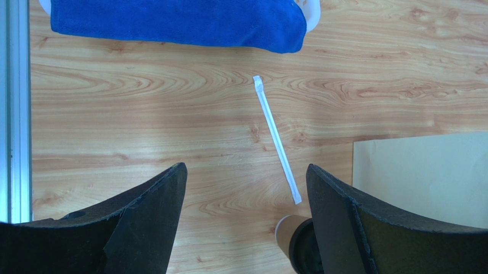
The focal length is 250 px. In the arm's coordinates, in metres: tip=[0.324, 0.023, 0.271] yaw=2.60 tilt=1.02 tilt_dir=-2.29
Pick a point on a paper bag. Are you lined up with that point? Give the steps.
Paper bag: at (424, 177)
Going straight down, the gripper lands at: (201, 169)
Error right in the image ≈ 0.293 m
Error up in the image ≈ -0.007 m
Image right, in the arm's axes = (cos(yaw), sin(yaw)) = (cos(2.60), sin(2.60)) = (-0.857, 0.516)
Image up, in the arm's axes = (-sin(yaw), cos(yaw)) = (-0.516, -0.857)
Move = error right × image right + error up × image up = 0.293 × (-0.857, 0.516) + (-0.007) × (-0.516, -0.857) = (-0.247, 0.157) m
Goal = tip + move = (0.324, 0.023) + (-0.247, 0.157) = (0.077, 0.180) m
Length of the move = √((-0.247)² + 0.157²) = 0.293 m
Lined up (within 0.02 m)? 0.293 ≥ 0.02, so no
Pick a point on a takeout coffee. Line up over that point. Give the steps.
Takeout coffee: at (293, 236)
Going straight down, the gripper lands at: (201, 169)
Error right in the image ≈ 0.123 m
Error up in the image ≈ -0.093 m
Image right, in the arm's axes = (cos(yaw), sin(yaw)) = (cos(2.60), sin(2.60)) = (-0.857, 0.516)
Image up, in the arm's axes = (-sin(yaw), cos(yaw)) = (-0.516, -0.857)
Move = error right × image right + error up × image up = 0.123 × (-0.857, 0.516) + (-0.093) × (-0.516, -0.857) = (-0.057, 0.143) m
Goal = tip + move = (0.324, 0.023) + (-0.057, 0.143) = (0.267, 0.166) m
Length of the move = √((-0.057)² + 0.143²) = 0.154 m
Lined up to begin with (within 0.02 m)? 0.154 ≥ 0.02, so no
